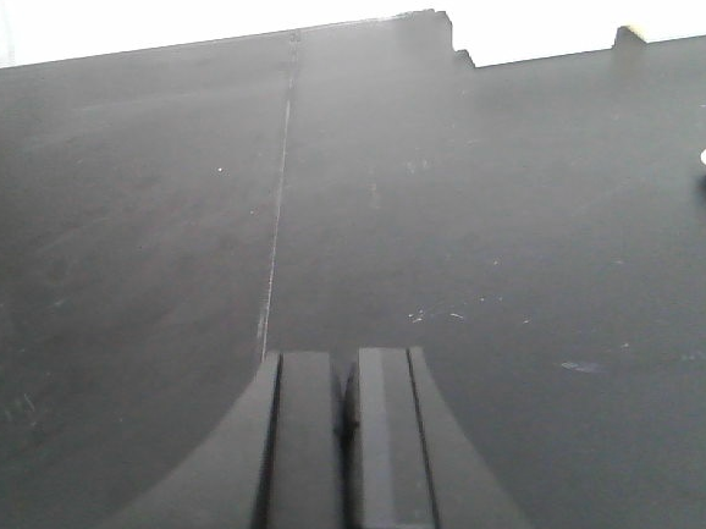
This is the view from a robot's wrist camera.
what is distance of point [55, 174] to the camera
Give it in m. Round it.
0.51 m.
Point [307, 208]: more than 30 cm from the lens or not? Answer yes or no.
Yes.
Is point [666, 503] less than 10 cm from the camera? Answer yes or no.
No.
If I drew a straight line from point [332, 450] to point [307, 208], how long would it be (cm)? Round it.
34 cm.
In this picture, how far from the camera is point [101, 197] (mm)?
472 mm.
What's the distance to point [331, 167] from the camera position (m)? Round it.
0.46 m.
